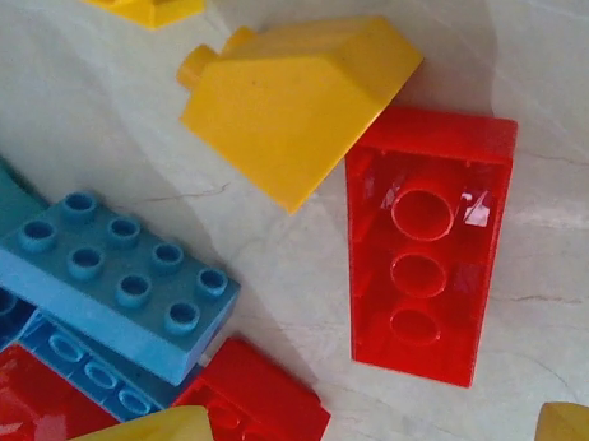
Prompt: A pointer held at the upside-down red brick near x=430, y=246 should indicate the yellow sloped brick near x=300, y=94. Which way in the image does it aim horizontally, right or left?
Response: left

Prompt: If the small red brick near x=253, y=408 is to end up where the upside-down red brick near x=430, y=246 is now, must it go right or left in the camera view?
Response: right

